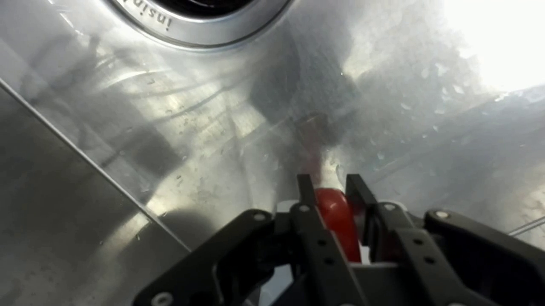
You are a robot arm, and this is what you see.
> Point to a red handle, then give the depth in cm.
(337, 212), 14 cm
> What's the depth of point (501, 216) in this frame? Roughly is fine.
~23 cm
